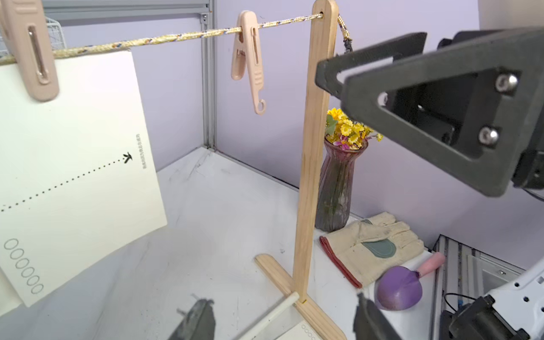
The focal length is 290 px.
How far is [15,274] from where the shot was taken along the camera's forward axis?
0.605 feet

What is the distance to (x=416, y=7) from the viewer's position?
1.737 ft

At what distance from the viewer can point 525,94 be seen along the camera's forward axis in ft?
0.357

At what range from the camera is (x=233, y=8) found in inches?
28.91

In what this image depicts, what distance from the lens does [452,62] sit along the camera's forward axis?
0.114 meters

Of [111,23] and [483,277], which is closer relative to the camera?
[111,23]

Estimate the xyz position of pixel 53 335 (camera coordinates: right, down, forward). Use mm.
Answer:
(-324, 229, 463)

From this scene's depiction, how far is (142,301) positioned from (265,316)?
0.684 feet

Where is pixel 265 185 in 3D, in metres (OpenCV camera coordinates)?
(-0.016, 0.038, 0.794)

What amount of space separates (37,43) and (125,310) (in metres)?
0.465

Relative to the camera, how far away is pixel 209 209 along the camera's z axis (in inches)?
27.65

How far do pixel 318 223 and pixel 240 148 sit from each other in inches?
14.83

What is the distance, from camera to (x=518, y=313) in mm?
370

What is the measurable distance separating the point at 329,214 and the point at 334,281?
14.1 cm

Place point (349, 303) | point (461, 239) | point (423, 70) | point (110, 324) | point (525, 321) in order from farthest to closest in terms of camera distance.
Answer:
point (461, 239)
point (349, 303)
point (110, 324)
point (525, 321)
point (423, 70)

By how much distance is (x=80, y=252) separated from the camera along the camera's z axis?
0.209 metres

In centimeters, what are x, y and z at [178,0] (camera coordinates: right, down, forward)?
(-21.2, -36.8, 65.4)

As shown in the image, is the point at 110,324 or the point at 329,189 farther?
the point at 329,189

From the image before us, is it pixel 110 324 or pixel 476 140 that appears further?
pixel 110 324

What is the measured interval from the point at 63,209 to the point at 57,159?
3.2 centimetres

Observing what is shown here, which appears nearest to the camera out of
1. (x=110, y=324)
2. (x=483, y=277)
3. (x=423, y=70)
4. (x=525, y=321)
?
(x=423, y=70)

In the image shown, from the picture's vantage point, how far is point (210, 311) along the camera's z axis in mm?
89

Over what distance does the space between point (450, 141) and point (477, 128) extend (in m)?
0.015
